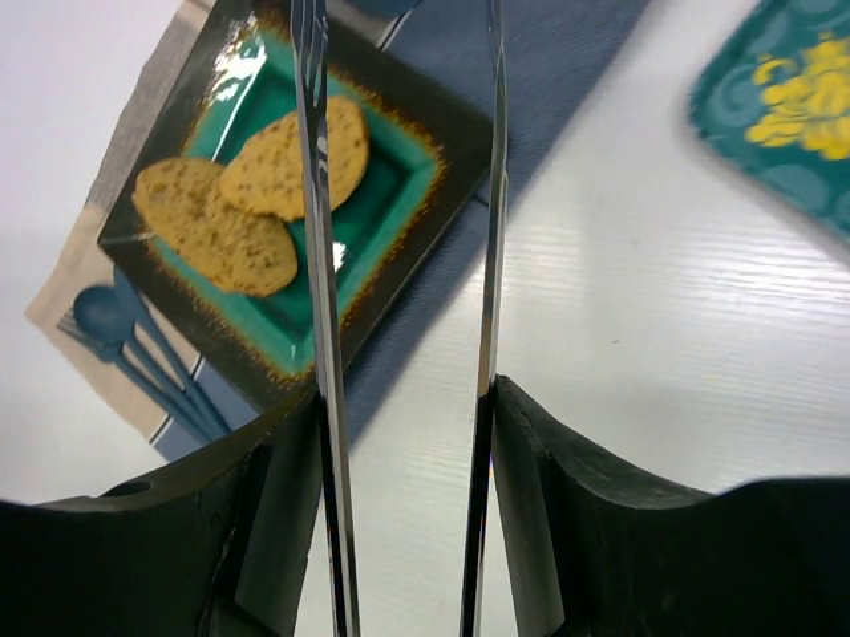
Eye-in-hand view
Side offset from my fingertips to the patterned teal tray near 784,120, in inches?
right 6.4
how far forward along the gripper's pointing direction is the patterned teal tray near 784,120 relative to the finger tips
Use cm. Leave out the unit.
13.3
